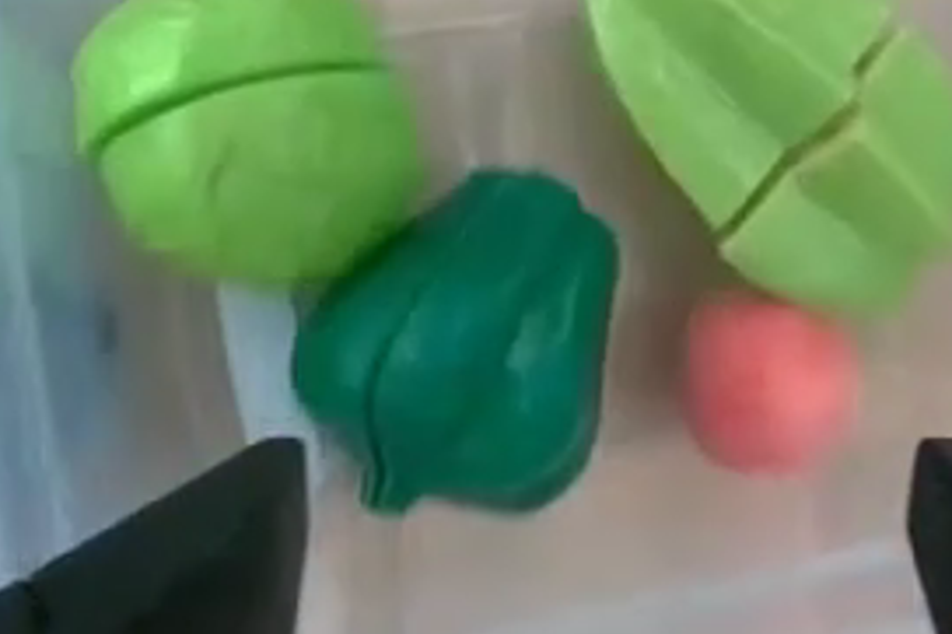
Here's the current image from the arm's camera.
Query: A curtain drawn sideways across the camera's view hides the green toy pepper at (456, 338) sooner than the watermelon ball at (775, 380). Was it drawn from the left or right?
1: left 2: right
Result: 1
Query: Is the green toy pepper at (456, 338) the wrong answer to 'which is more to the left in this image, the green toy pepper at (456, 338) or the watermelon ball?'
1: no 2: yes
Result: 1
